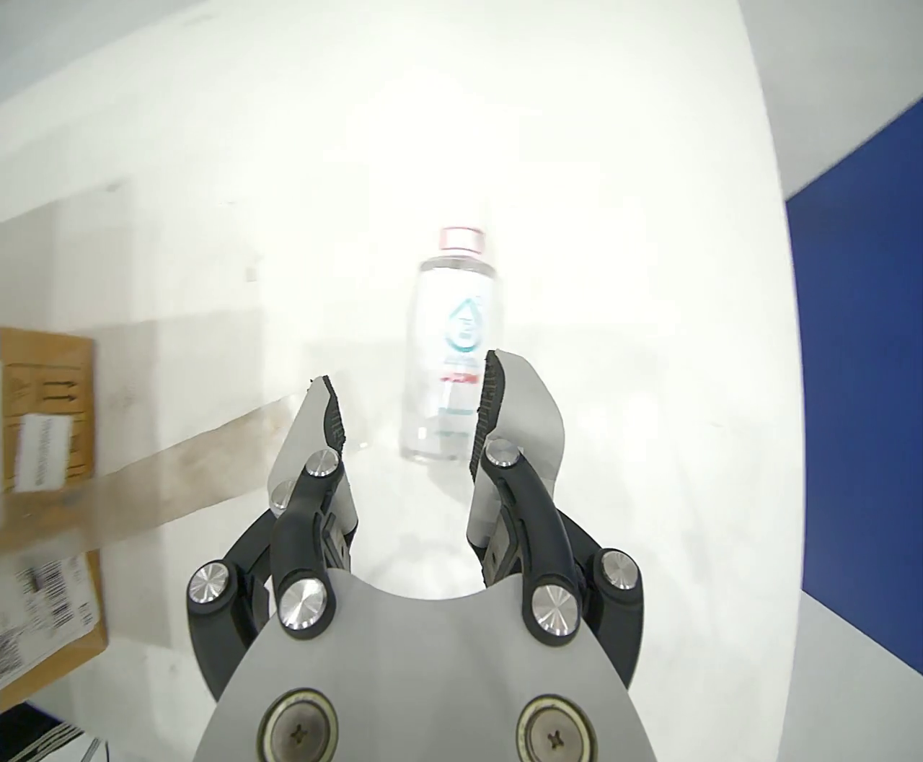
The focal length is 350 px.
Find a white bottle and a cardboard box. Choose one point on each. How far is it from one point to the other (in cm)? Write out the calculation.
White bottle: pixel (453, 326), depth ~ 15.3 cm
Cardboard box: pixel (46, 371), depth ~ 21.4 cm
Offset across the image ~ 26.1 cm
Depth offset = 21.4 - 15.3 = 6.1 cm
Total distance = sqrt(offset across the image**2 + depth offset**2) = sqrt(26.1**2 + 6.1**2) = 26.8 cm
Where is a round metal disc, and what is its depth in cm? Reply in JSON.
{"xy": [210, 580], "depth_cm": 7.0}
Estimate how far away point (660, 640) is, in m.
0.162
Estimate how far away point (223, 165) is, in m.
0.234
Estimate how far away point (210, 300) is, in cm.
23.0
